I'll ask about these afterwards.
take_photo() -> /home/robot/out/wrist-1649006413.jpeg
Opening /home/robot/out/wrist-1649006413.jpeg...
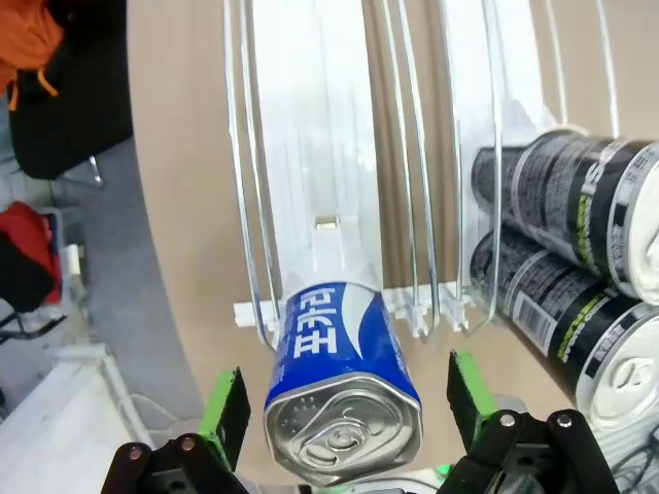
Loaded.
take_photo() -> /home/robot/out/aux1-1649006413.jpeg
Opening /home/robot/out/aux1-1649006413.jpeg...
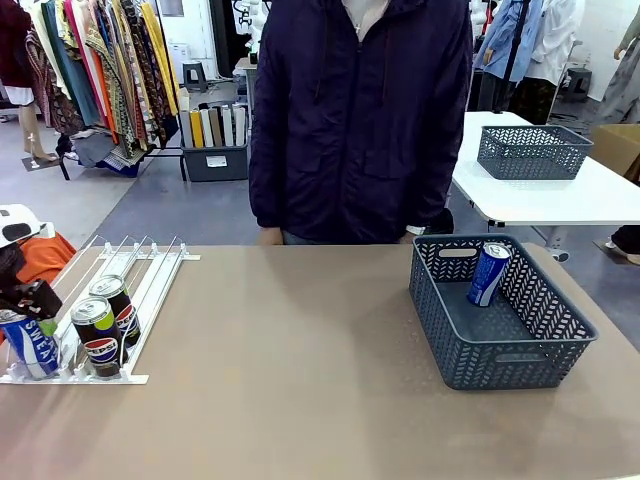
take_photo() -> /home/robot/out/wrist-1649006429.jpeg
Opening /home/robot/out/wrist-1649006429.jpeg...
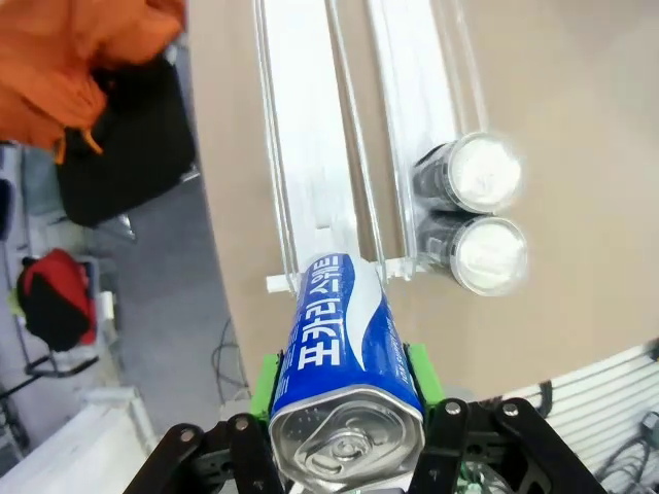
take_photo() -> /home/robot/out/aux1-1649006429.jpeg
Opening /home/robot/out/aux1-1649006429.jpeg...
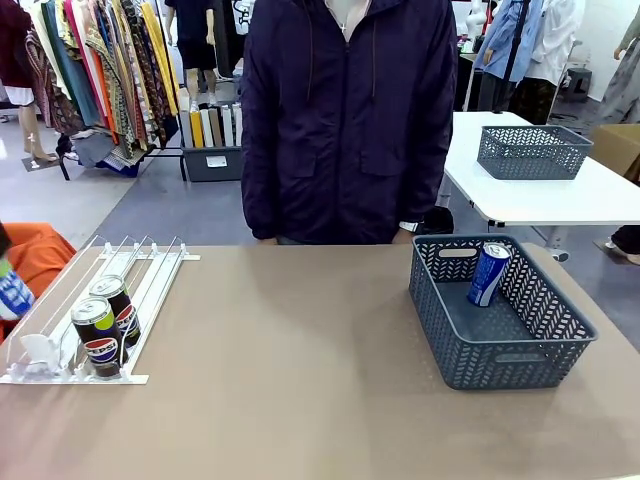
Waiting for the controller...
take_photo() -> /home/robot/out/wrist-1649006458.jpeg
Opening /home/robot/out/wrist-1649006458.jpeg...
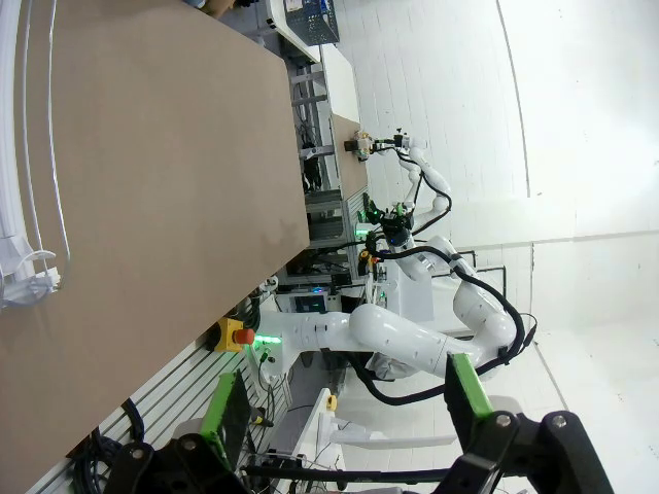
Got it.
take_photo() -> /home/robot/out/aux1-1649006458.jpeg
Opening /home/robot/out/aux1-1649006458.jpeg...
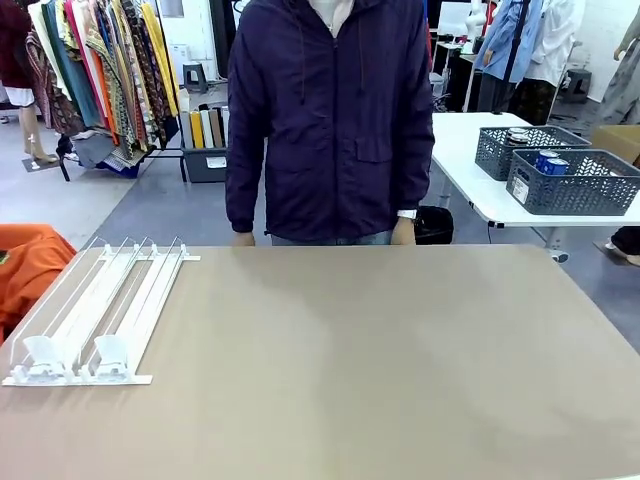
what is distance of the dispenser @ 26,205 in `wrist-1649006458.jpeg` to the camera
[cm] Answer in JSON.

{"value_cm": 28.8}

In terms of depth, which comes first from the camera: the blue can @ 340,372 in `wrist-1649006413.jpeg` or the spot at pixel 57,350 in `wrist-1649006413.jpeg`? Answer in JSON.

{"value": "blue can @ 340,372 in `wrist-1649006413.jpeg`"}

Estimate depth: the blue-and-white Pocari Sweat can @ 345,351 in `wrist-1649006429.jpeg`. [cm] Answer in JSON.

{"value_cm": 11.3}

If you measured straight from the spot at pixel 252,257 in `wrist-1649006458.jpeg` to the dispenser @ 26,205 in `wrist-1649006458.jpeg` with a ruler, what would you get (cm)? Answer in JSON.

{"value_cm": 53.0}

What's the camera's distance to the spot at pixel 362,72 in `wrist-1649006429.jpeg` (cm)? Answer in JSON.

{"value_cm": 36.1}

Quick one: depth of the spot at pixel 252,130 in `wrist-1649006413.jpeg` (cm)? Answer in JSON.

{"value_cm": 21.6}

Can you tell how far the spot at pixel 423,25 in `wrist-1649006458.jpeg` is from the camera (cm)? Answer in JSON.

{"value_cm": 372.6}

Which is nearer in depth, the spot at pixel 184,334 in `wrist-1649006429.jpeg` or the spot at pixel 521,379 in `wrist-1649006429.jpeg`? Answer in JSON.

{"value": "spot at pixel 521,379 in `wrist-1649006429.jpeg`"}

